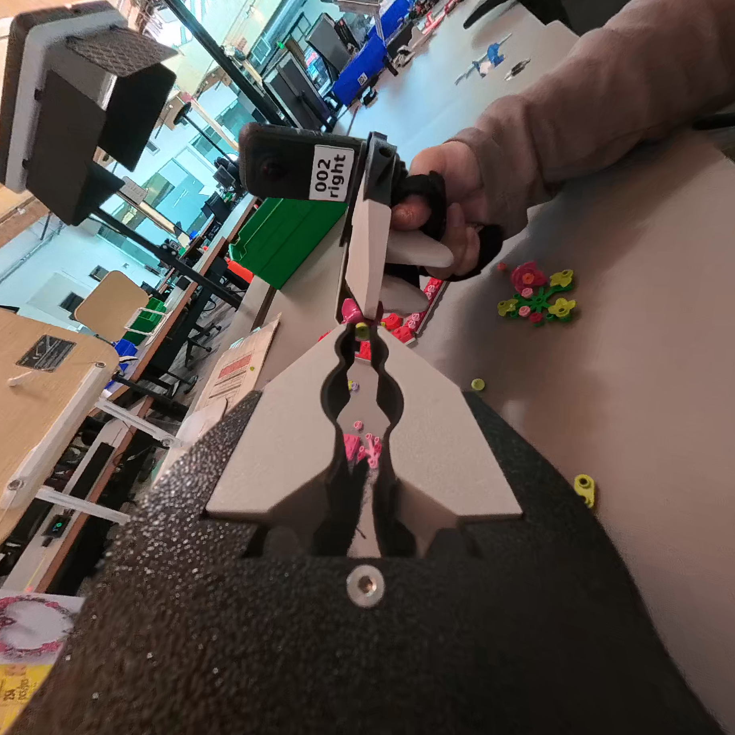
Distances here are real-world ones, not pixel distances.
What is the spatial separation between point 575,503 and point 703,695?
11.1 centimetres

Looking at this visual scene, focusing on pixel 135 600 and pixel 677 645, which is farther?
pixel 677 645

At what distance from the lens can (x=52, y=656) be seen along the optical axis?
0.312 metres

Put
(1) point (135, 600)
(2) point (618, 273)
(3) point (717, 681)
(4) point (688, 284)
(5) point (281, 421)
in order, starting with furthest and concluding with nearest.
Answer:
(2) point (618, 273)
(4) point (688, 284)
(3) point (717, 681)
(5) point (281, 421)
(1) point (135, 600)

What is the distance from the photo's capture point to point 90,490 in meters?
1.319

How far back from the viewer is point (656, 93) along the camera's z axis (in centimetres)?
20.7

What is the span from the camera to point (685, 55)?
0.198m

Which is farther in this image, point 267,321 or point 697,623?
point 267,321

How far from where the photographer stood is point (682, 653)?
0.116 m

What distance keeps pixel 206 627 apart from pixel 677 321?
226 mm

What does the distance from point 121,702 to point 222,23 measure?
7.115 m

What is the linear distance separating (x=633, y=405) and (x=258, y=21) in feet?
23.369

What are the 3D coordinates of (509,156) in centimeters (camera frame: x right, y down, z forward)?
(9.7, -14.5, 22.0)

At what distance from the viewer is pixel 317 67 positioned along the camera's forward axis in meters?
3.487

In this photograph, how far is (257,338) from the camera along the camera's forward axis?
57.4cm

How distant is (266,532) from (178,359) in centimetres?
548.2

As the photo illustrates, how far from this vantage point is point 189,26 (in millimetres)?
1161

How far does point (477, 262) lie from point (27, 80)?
60.6 centimetres

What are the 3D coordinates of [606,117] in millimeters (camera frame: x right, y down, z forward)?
(157, -166, 214)

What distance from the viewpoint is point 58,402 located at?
1.364ft

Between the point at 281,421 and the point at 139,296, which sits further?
the point at 139,296

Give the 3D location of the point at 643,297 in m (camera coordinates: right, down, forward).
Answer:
(0.156, -0.040, 0.185)

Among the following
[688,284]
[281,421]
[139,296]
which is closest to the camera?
[281,421]
